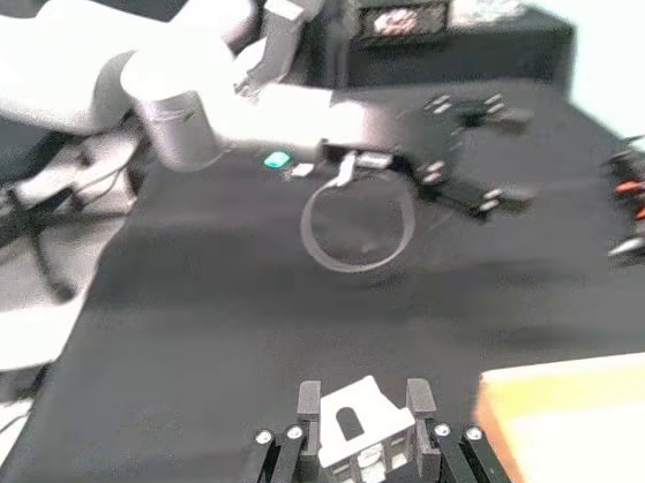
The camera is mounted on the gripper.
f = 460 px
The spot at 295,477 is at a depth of 14.8 cm.
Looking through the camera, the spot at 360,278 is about 37.9 cm away.
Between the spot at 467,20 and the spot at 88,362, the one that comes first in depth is the spot at 88,362.
